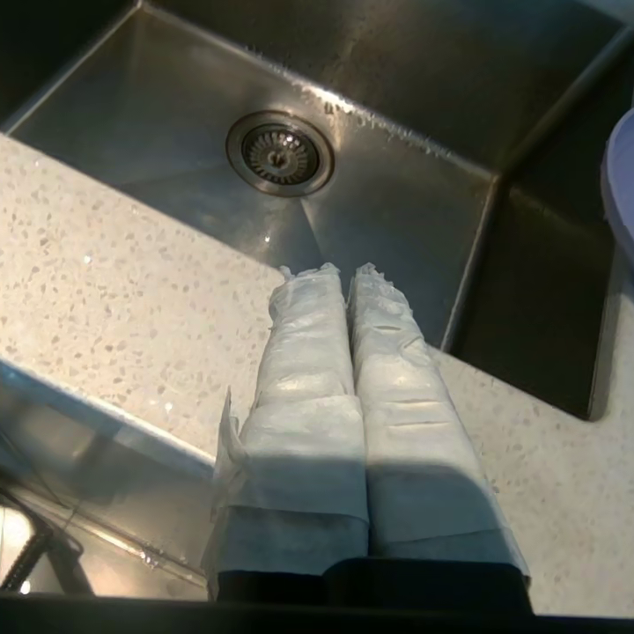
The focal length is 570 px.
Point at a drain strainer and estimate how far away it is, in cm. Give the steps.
Location: (278, 151)
Edge pixels: (229, 134), (330, 175)
Size in the image = sqrt((330 - 229)**2 + (175 - 134)**2) = 109 px
Real size ~ 11.9 cm
Distance from the camera = focal length * real size / size in the image = 570 * 11.9 / 109 = 62.2 cm
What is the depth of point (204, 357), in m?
0.25
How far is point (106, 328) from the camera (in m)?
0.24
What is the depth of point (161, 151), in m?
0.58
